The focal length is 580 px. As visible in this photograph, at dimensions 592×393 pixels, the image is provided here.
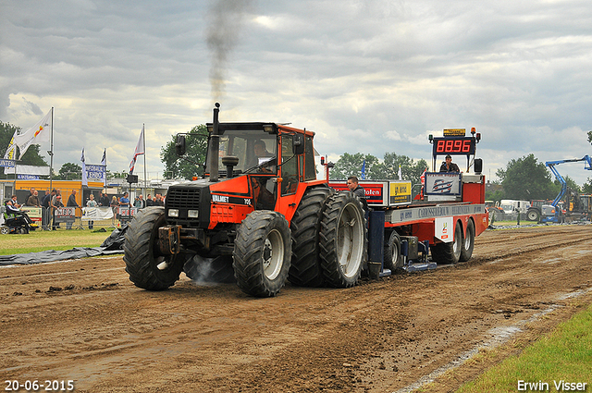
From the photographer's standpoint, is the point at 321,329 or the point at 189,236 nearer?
the point at 321,329

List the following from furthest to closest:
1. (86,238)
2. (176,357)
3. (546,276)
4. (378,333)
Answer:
(86,238) > (546,276) > (378,333) > (176,357)

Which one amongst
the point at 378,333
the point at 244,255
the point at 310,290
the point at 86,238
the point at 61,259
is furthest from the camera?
the point at 86,238

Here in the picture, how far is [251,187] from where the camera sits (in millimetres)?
9617

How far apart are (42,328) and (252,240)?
115 inches

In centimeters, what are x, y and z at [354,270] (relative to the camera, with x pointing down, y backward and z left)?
(139, -1095, -110)

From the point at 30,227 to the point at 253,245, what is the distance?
63.0 ft

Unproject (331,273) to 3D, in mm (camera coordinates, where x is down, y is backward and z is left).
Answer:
(1304, -9930, -605)

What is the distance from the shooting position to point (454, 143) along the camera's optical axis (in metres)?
18.8

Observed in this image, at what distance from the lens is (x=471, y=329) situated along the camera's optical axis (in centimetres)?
719

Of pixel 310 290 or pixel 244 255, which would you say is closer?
pixel 244 255

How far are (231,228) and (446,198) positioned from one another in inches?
403

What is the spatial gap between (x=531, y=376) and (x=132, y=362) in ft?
11.7

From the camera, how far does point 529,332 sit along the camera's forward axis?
7039 millimetres

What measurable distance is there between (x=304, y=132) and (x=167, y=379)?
20.8 ft

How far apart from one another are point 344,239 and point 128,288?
4011 mm

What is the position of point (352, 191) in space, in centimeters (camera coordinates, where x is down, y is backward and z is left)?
(-10, -1221, -119)

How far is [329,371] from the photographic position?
530 centimetres

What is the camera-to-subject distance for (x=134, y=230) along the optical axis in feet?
29.2

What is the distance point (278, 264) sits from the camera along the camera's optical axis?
916 centimetres

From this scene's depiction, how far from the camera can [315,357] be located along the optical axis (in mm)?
5742

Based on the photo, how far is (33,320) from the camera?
7.11 meters

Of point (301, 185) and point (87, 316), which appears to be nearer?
point (87, 316)
